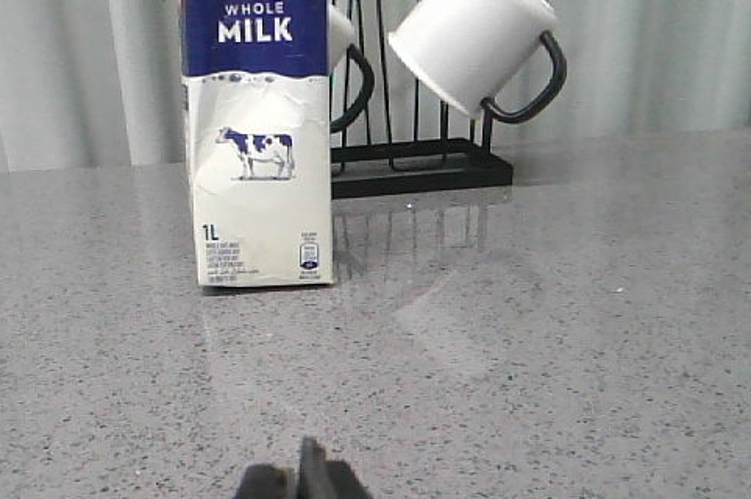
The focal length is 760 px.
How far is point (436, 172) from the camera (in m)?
0.599
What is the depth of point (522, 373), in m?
0.321
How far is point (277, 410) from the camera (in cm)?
30.6
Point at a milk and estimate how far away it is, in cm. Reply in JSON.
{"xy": [255, 55], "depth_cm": 37.2}
